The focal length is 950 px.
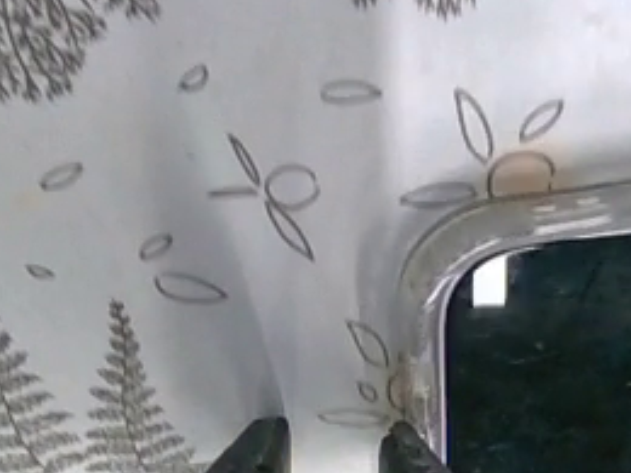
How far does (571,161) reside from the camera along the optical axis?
0.428 feet

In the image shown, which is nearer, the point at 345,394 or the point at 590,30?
the point at 590,30

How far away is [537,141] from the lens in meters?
0.128

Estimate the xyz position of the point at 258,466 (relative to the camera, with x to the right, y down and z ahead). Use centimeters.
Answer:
(-0.7, 2.9, 11.8)

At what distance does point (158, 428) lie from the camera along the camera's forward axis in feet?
0.477

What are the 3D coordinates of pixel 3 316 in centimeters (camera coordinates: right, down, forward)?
(-4.3, 1.1, 13.2)

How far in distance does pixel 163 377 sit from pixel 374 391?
33 mm

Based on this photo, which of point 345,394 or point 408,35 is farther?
point 345,394

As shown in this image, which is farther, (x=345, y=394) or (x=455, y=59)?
(x=345, y=394)

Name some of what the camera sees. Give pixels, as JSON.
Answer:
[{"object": "clear case", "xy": [423, 309]}]

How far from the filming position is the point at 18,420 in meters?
0.141

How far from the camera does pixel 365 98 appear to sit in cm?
12.2

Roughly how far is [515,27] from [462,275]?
0.113 feet

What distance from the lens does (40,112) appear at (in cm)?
11.8

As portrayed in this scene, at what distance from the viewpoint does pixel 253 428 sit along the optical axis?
135 mm

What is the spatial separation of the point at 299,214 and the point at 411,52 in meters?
0.026

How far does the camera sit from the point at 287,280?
0.441 ft

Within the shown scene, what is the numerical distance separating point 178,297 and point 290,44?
0.128 feet
